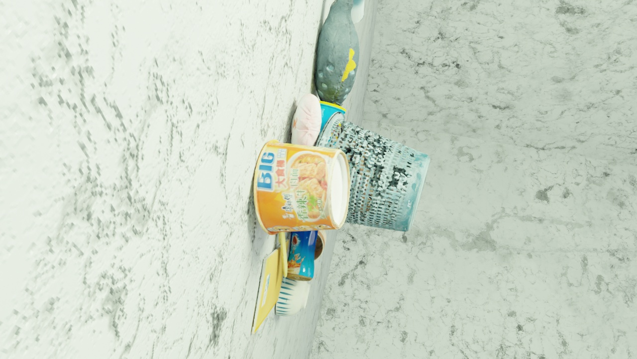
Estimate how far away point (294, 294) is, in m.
1.072
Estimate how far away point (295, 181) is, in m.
0.646
